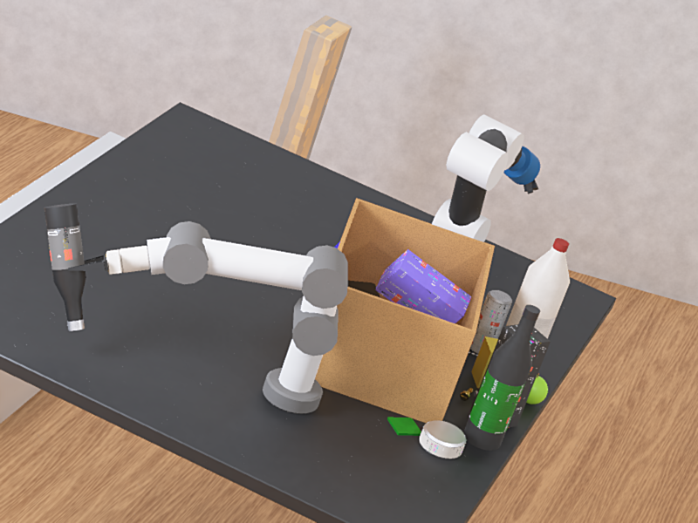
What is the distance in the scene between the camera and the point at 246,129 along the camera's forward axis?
7.08m

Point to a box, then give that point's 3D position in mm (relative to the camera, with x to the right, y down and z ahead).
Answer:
(422, 288), at (147, 55, 4469)

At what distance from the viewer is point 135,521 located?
210.50 inches

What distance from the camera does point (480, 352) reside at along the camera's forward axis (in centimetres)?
454.1

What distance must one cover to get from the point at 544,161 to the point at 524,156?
2005 mm

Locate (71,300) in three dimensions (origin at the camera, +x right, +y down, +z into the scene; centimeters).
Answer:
(-51.0, 7.1, 412.6)

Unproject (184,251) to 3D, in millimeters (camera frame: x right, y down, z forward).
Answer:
(-301, -18, 4105)

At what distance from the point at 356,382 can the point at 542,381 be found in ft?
1.37

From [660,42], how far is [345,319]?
9.602 feet

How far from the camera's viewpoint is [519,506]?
5.93 m

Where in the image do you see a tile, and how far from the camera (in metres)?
(405, 426), 4.292 metres

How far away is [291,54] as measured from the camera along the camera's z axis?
6.96 metres

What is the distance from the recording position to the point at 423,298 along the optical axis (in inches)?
176.62

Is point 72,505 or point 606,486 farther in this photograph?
point 606,486

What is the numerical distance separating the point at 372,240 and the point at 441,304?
9.34 inches

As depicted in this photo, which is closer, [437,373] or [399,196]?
[437,373]

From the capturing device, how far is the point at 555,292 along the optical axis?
449.8 centimetres

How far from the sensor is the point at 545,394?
4510 mm
